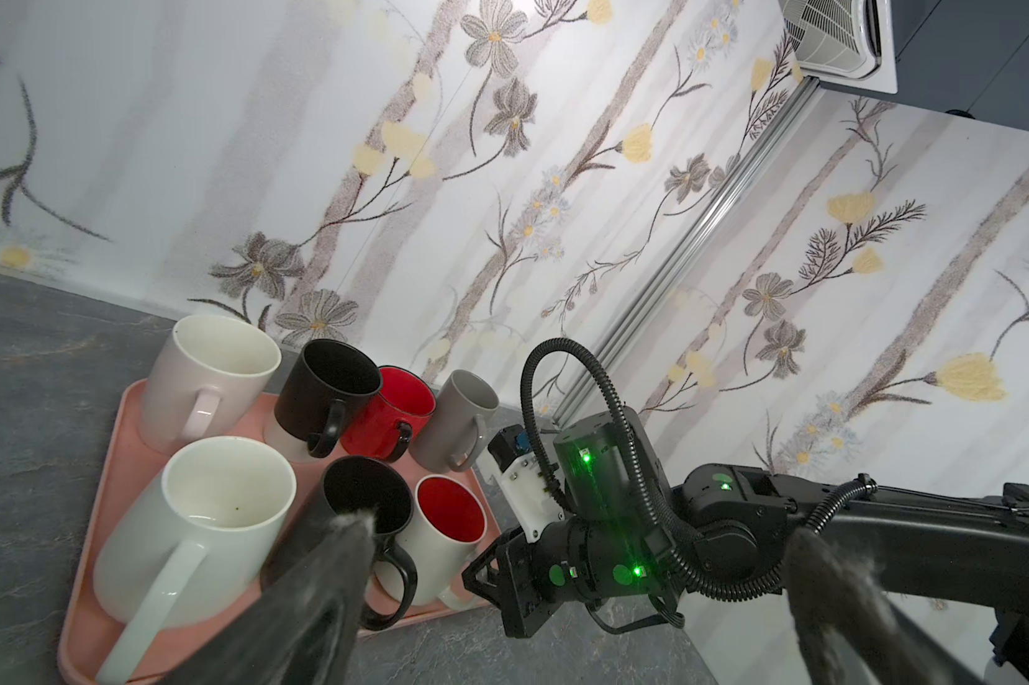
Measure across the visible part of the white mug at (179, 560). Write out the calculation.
True size: about 9.1 cm
Edge pixels: (123, 516), (232, 603)
Apparent size = sqrt((232 - 123)^2 + (603 - 516)^2) = 139 px
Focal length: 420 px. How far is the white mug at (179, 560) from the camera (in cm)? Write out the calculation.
Depth = focal length * true size / apparent size = 420 * 9.1 / 139 = 27.5 cm
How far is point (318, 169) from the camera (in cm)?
54.6
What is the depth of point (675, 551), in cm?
27.5
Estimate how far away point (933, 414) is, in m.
0.64
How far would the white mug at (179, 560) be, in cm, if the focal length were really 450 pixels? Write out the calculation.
Depth = focal length * true size / apparent size = 450 * 9.1 / 139 = 29.5 cm
